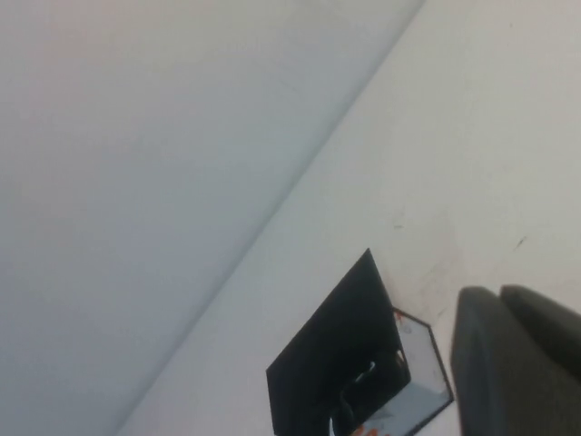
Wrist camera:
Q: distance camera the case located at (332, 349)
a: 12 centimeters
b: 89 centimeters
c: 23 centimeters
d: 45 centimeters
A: d
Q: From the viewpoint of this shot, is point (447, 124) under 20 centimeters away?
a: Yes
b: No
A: b
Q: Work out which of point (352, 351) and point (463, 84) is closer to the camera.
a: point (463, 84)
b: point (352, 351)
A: b
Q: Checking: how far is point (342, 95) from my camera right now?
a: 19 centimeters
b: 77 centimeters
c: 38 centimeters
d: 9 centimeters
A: b
